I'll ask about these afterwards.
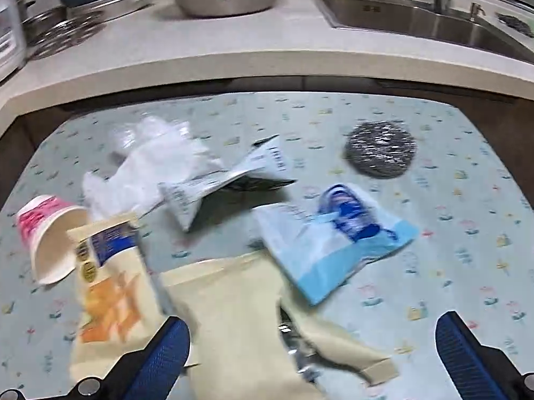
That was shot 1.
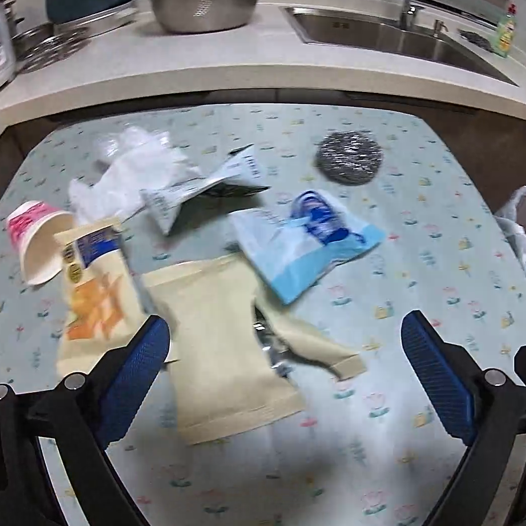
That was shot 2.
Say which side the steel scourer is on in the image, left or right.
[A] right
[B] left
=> A
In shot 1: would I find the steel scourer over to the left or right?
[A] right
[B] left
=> A
